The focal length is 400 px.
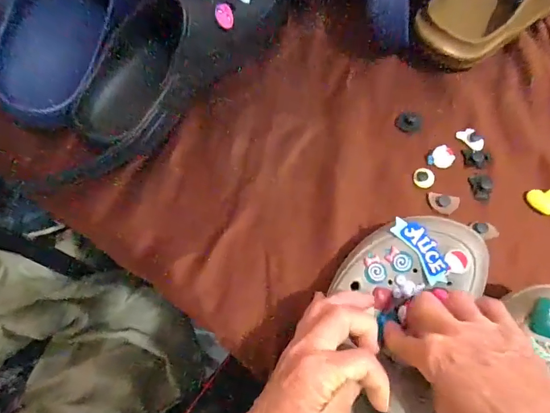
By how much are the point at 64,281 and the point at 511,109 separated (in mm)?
834

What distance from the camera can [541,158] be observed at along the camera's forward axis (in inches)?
16.48

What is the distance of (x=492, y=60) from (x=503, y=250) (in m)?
0.22

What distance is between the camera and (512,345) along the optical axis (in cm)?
24.9

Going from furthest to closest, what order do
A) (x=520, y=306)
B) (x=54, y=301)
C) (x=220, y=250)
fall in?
(x=54, y=301) → (x=220, y=250) → (x=520, y=306)

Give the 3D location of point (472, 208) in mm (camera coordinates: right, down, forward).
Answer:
(203, 2, 403)

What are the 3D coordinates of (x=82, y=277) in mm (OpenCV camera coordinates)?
(-401, 149, 837)

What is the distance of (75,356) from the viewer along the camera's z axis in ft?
2.60

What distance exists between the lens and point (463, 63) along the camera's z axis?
1.436 feet

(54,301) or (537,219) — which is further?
(54,301)

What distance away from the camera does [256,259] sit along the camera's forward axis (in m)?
0.39

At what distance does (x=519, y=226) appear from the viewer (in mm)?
405

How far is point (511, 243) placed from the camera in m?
0.40

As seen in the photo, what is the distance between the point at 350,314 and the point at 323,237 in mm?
126

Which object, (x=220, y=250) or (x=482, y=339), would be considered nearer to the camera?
(x=482, y=339)

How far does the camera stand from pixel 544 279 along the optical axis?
15.11 inches

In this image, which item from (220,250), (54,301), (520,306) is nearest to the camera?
(520,306)

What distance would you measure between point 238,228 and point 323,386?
0.616ft

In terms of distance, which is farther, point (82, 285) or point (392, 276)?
point (82, 285)

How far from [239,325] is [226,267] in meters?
0.06

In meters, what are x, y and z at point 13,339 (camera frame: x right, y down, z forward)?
(-0.516, 0.262, 0.793)

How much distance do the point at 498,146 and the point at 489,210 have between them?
73mm

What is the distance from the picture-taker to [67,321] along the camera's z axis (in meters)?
0.79
